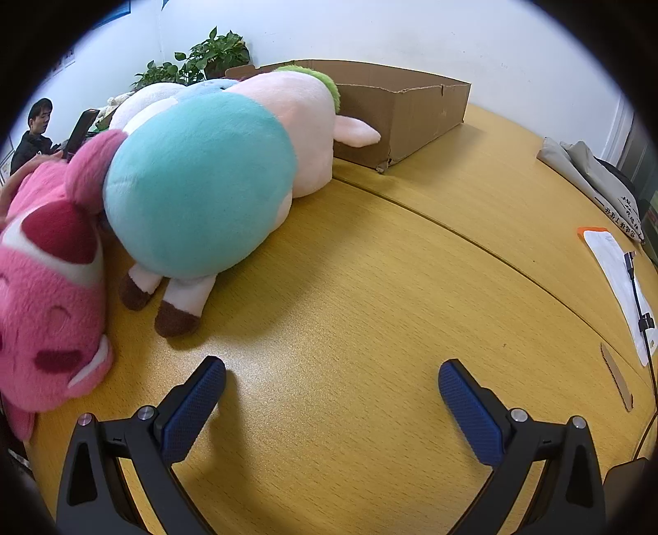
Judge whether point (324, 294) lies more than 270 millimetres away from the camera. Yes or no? no
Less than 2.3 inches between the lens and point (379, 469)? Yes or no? no
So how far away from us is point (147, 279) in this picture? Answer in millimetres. 129 millimetres
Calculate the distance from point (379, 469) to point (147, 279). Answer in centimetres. 17 centimetres
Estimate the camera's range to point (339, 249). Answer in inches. 6 inches
